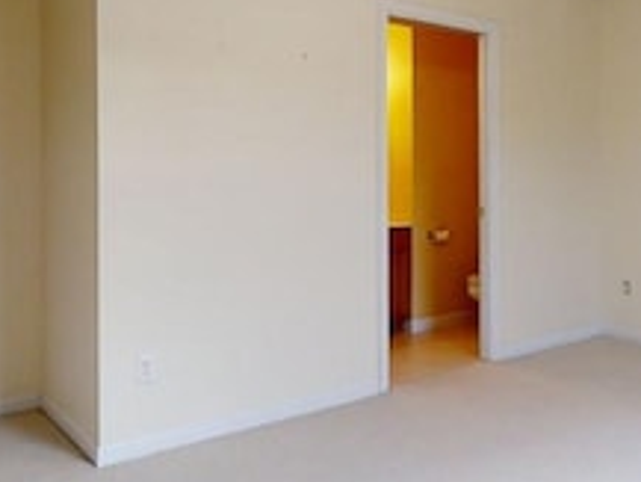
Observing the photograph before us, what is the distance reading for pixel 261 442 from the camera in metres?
3.72

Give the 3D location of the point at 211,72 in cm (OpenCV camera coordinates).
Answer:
(-44, -78, 374)

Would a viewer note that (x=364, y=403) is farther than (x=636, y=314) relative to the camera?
No

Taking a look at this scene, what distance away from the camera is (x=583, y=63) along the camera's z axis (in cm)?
508

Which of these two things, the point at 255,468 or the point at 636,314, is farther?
the point at 636,314

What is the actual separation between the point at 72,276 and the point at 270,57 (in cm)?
131

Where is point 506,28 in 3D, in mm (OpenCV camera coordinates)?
(1170, -1341, 4663)

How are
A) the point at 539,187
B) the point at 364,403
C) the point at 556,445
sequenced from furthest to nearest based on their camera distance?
the point at 539,187 → the point at 364,403 → the point at 556,445

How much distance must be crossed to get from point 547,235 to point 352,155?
5.33 ft

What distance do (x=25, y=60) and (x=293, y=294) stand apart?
5.73ft

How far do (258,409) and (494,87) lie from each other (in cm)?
230

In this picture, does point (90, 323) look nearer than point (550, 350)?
Yes

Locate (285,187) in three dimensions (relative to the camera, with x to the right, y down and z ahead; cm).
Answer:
(-12, -27, 396)

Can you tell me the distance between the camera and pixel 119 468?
3560 millimetres

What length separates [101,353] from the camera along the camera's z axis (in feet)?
11.8

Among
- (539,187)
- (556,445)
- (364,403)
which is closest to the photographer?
(556,445)

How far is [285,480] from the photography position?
326 cm

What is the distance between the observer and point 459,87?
5.93 metres

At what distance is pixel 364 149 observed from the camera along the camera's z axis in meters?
4.15

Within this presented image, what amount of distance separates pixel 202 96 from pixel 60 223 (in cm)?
92

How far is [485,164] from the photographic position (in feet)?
15.5

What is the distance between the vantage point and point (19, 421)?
14.1 ft

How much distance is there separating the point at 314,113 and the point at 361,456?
1.66 metres
